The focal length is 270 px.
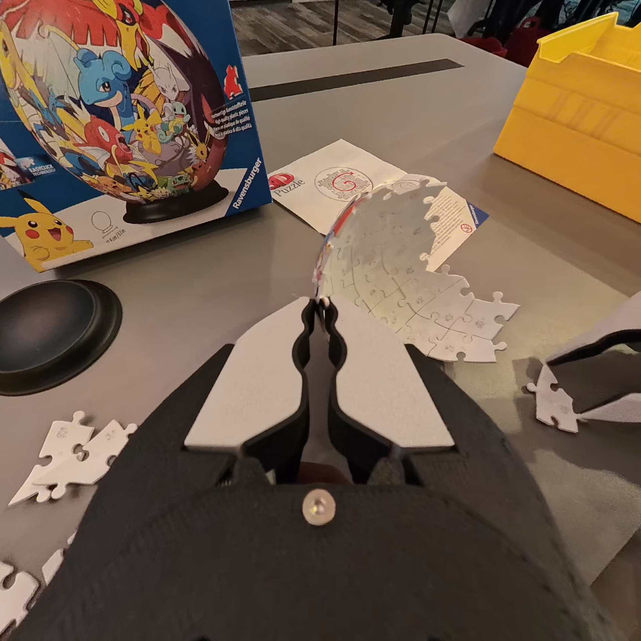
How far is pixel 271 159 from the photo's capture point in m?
0.320

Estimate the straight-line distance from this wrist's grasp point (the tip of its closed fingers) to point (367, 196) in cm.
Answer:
6.1

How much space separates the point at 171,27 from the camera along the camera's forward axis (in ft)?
0.540

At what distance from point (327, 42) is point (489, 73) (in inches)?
129.61

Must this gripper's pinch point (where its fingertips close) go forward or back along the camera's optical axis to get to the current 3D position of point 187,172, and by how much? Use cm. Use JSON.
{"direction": "forward", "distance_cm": 6.7}

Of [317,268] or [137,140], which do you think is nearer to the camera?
[317,268]

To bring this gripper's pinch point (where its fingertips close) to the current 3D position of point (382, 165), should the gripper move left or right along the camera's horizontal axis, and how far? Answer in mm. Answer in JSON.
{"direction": "right", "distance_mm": 74}

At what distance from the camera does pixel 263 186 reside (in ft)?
0.799

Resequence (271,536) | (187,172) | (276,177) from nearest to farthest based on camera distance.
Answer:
(271,536), (187,172), (276,177)

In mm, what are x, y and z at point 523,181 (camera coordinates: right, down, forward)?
(240, -164, 318)

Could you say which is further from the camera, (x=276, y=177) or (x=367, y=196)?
(x=276, y=177)

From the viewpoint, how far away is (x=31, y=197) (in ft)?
0.578

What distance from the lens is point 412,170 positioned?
0.321 m

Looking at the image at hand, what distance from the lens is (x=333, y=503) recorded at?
0.163ft

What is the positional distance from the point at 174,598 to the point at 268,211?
0.277 metres

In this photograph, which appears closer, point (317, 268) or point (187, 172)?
point (317, 268)

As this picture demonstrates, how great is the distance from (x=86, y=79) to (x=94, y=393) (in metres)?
0.190

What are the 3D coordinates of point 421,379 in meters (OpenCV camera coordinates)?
(0.030, 0.018, 0.080)

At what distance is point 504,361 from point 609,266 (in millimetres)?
167

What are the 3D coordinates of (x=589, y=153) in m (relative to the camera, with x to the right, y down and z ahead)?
(0.279, -0.174, 0.279)

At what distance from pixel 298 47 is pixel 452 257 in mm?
3574

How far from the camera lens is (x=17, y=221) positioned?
0.179m

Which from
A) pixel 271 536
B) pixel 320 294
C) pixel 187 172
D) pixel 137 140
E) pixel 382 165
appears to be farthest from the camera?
pixel 382 165

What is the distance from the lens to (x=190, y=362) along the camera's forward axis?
0.603ft

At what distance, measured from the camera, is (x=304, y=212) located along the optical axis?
0.271 m

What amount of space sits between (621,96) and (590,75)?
33mm

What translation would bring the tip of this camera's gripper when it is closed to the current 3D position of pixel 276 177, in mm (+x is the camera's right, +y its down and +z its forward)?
(-49, -148, 156)
